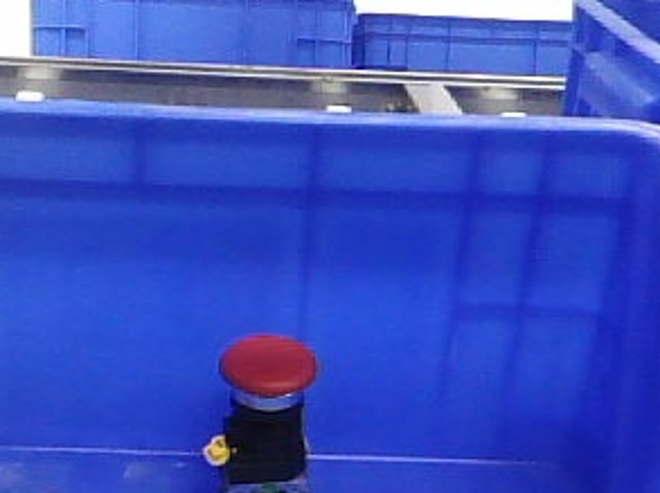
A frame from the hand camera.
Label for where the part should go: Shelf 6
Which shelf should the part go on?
Shelf 6
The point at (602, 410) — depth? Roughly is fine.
45 centimeters
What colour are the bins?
Blue
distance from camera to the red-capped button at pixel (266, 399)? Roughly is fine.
39 centimeters
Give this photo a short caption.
Mushroom push button in a plastic bin
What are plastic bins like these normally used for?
Storing and carrying parts
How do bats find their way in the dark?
Many bats use echolocation, making sounds and listening for the echoes.
